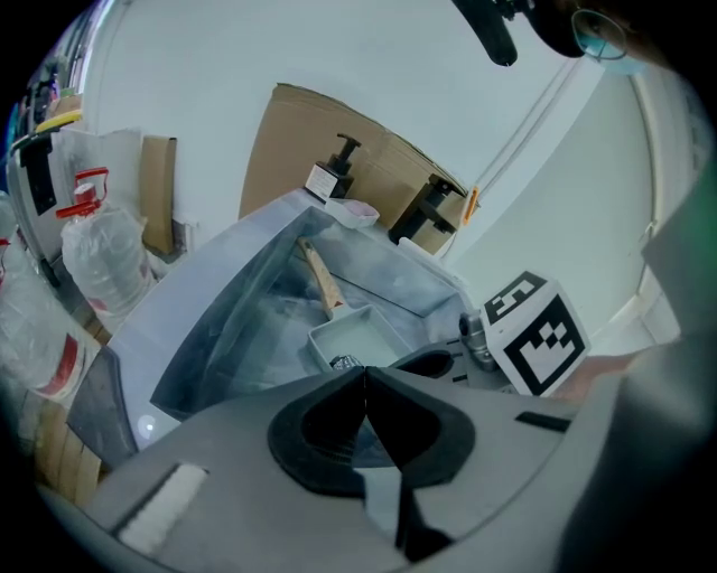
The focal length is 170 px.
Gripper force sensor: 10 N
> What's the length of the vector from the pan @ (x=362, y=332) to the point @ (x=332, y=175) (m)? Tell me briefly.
Close to 0.316 metres.
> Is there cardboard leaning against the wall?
Yes, a brown sheet of cardboard leans against the wall behind the sink.
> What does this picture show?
It shows a wide-angle view past a gripper's dark fingers into a sink holding a square pan with a wooden-looking handle.
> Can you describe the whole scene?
A gripper points toward a grey sink with a pale square pan lying in it. Behind the sink are a dark pump bottle and a sheet of cardboard leaning on a white wall. Large clear plastic containers with red tops stand to the left, and a white cube with black marker patterns is on the right.
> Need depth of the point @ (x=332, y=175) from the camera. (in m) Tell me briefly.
The depth is 0.291 metres.
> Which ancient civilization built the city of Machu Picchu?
The Inca civilization built Machu Picchu.
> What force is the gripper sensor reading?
The gripper force sensor reads 10 N.
